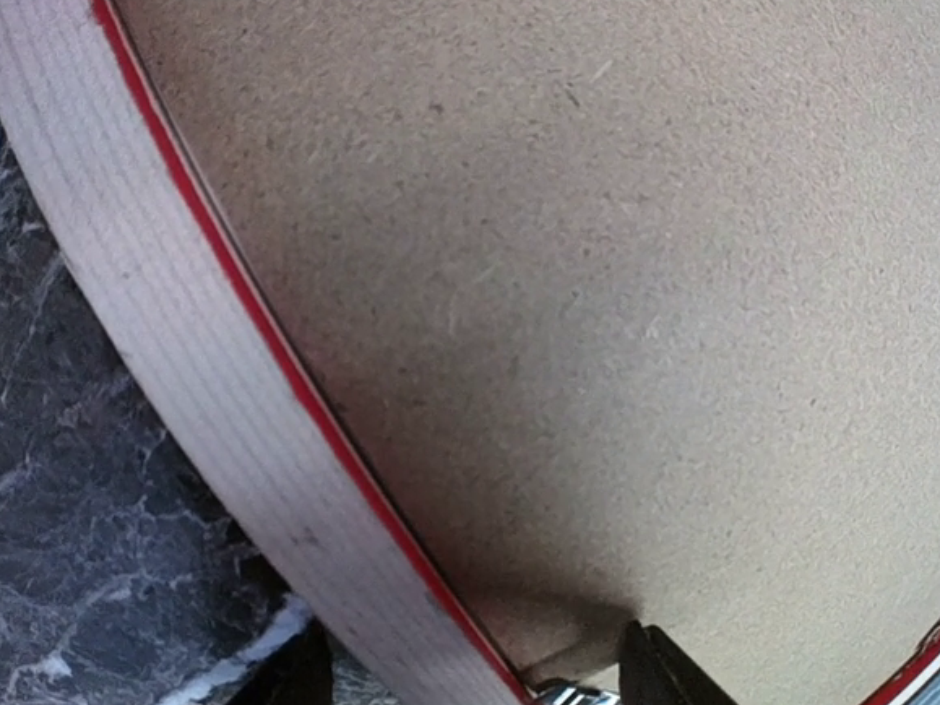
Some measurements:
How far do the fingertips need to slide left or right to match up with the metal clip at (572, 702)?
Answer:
right by 1.9 centimetres
